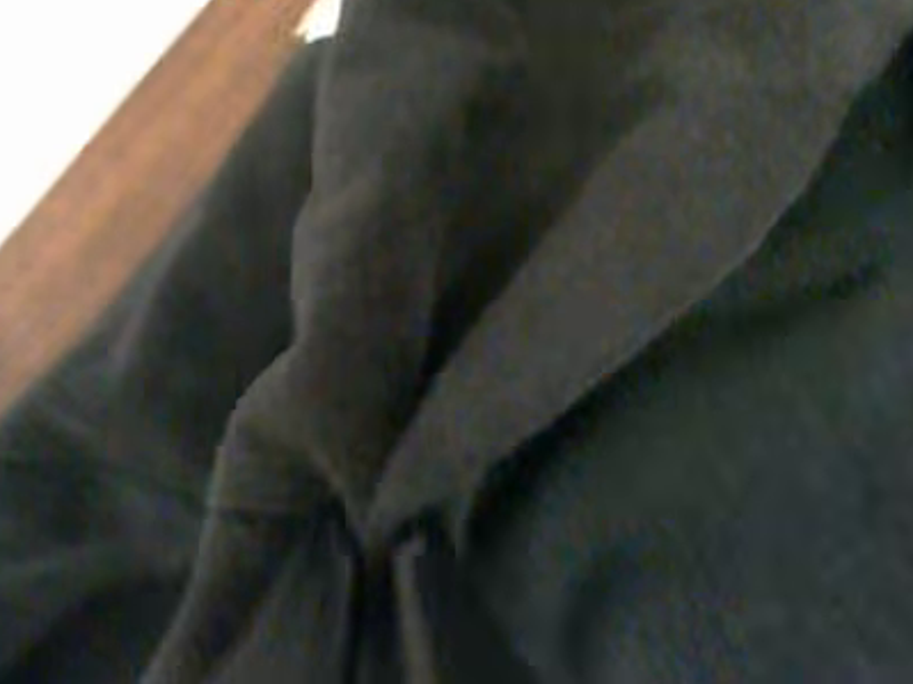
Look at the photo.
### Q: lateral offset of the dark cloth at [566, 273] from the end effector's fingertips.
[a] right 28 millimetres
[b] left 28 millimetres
a

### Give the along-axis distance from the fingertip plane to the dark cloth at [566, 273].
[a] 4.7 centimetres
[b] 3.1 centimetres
b

